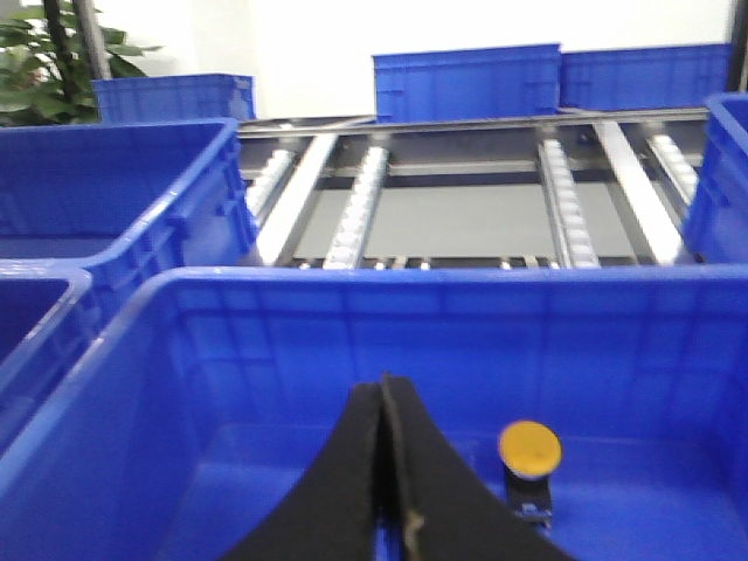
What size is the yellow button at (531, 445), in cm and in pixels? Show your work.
True size ~ 3.8 cm
Edges: (509, 468), (549, 429)
Size in pixels = sqrt((549 - 509)**2 + (468 - 429)**2) = 56 px
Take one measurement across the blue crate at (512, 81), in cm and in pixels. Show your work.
True size ~ 42.5 cm
Edges: (377, 90), (558, 78)
Size in pixels = sqrt((558 - 377)**2 + (90 - 78)**2) = 181 px
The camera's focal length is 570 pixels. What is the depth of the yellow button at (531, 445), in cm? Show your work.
Depth = focal length * true size / size in pixels = 570 * 3.8 / 56 = 38.7 cm
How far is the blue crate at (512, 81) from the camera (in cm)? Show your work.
Depth = focal length * true size / size in pixels = 570 * 42.5 / 181 = 133.8 cm
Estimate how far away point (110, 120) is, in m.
1.753
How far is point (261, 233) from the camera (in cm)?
78.1
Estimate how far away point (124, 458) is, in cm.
37.5
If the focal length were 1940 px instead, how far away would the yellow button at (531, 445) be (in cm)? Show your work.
Depth = focal length * true size / size in pixels = 1940 * 3.8 / 56 = 131.6 cm
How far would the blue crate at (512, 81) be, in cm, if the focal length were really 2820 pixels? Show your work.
Depth = focal length * true size / size in pixels = 2820 * 42.5 / 181 = 662.2 cm
